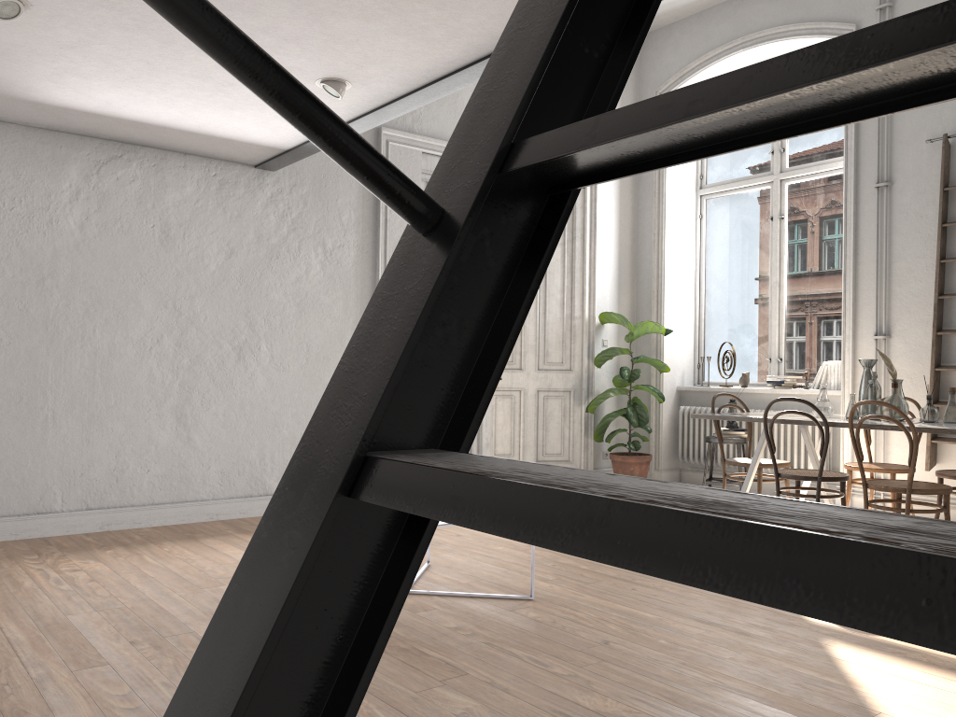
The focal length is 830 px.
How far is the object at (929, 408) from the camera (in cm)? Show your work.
Opposite edges: (924, 375), (922, 421)
Real size: about 27.7 cm
Size in pixels = sqrt((924 - 922)^2 + (421 - 375)^2) = 46 px
Distance = focal length * real size / size in pixels = 830 * 27.7 / 46 = 499.8 cm
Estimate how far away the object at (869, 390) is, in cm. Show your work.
Opposite edges: (867, 358), (867, 414)
Real size: about 36.1 cm
Size in pixels = 414 - 358 = 56 px
Distance = focal length * real size / size in pixels = 830 * 36.1 / 56 = 535.1 cm
